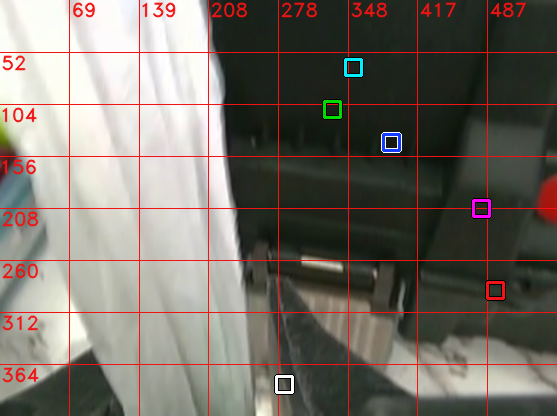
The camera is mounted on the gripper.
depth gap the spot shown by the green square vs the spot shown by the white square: 4.7 inches
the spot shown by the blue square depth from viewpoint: 8.3 inches
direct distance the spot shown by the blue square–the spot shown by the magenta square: 1.4 inches
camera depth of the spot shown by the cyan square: 7.6 inches
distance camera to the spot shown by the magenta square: 7.8 inches
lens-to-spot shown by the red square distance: 8.7 inches
